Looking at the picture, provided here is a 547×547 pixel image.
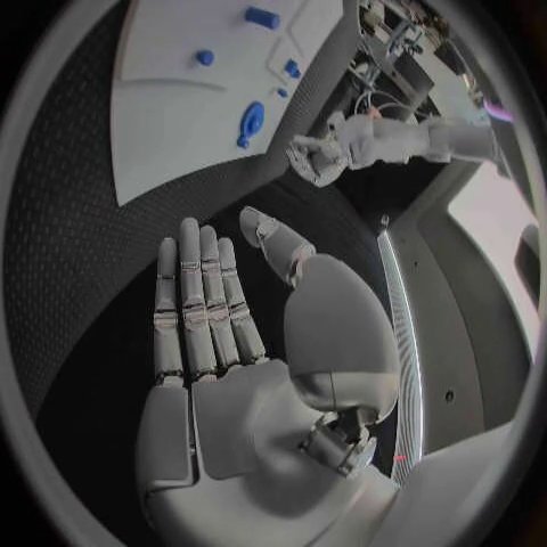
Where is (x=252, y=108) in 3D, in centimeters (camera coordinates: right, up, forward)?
(-3.0, 23.4, 21.1)

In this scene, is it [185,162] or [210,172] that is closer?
[185,162]

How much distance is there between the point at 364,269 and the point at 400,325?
70.7cm

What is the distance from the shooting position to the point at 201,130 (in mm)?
165

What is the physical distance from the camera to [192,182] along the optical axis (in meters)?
0.230

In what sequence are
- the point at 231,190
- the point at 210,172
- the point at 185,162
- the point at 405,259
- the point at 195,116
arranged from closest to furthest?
the point at 195,116, the point at 185,162, the point at 210,172, the point at 231,190, the point at 405,259

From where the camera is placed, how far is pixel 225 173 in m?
0.308

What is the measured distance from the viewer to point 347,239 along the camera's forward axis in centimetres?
171.4

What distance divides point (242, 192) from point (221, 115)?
289 mm

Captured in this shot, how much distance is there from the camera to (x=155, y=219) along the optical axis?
7.83 inches

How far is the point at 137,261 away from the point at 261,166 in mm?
425

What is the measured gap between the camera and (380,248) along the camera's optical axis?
258.8cm

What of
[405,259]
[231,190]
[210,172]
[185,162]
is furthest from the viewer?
[405,259]

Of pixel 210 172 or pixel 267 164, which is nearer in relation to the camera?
pixel 210 172

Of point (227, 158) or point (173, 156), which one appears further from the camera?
point (227, 158)

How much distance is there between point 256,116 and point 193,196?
0.172 meters

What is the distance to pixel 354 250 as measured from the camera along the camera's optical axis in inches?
68.01

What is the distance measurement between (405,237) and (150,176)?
307.2 cm

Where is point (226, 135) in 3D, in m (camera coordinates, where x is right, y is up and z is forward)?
(-0.074, 0.190, 0.217)

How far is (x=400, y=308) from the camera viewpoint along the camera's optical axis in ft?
4.766

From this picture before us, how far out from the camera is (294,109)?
0.357m

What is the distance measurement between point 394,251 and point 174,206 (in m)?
2.981

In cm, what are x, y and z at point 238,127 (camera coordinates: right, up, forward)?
(-5.6, 21.4, 22.8)
